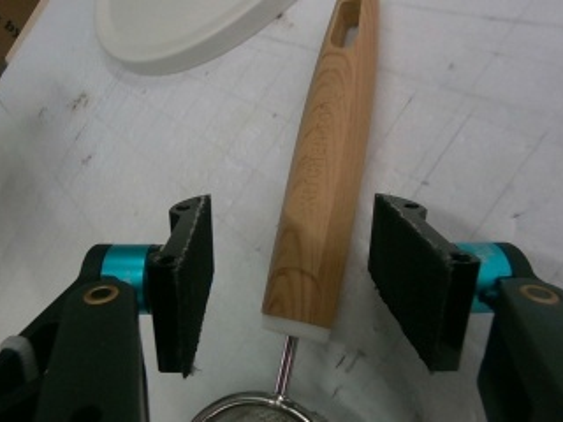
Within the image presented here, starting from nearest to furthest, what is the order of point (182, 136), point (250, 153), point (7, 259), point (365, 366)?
point (365, 366), point (250, 153), point (182, 136), point (7, 259)

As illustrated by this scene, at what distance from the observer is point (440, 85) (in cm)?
12.4

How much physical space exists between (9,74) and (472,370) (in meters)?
0.430

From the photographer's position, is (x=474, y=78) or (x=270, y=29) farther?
(x=270, y=29)

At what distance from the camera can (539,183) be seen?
10.2 cm

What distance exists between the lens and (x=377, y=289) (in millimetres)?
113

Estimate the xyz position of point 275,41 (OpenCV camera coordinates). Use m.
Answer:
(-0.003, -0.075, 0.169)

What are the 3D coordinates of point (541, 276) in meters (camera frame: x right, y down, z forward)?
(0.062, 0.016, 0.095)

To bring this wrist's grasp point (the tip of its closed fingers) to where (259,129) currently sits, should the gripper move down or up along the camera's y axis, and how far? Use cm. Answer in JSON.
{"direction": "up", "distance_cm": 4.0}

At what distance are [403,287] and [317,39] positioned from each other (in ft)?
0.373

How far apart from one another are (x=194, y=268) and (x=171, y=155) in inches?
4.37

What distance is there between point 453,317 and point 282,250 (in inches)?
2.21

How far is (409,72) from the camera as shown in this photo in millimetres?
131

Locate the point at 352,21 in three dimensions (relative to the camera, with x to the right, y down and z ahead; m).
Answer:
(0.026, -0.069, 0.140)

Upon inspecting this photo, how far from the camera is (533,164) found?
10.4 centimetres

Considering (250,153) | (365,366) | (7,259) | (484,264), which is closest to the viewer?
(484,264)

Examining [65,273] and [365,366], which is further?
[65,273]

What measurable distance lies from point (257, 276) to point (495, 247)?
0.077 meters

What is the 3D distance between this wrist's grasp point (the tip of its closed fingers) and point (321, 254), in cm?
1.3

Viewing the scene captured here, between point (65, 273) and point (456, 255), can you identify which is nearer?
point (456, 255)

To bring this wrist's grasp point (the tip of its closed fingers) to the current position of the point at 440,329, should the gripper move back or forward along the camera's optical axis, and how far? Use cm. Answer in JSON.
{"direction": "back", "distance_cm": 4.1}

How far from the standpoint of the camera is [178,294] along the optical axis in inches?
2.75

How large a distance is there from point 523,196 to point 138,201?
6.06 inches

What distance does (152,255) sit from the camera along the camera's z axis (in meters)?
0.074

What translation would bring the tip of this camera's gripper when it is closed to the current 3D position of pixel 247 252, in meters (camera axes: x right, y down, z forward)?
(-0.013, 0.009, 0.027)

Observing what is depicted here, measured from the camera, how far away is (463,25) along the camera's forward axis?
12.6 cm

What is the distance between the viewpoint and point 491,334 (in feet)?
0.231
